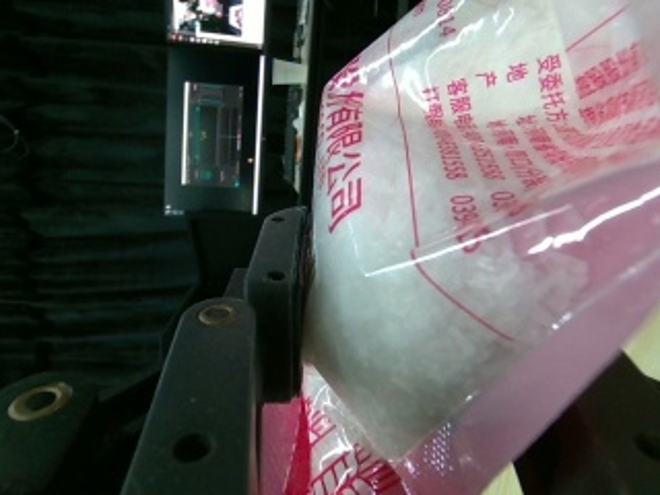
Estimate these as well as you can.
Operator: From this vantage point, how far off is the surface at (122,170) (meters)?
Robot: The camera is 1.972 meters from the surface at (122,170).
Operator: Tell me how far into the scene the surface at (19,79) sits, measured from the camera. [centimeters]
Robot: 186.2 centimeters, roughly.
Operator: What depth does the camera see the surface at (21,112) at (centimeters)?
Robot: It's about 189.2 centimeters away.
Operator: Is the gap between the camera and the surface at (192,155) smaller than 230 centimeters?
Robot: Yep
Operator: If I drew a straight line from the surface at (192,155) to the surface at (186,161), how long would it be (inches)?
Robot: About 1.3 inches.
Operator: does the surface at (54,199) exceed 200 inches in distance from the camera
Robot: Nope
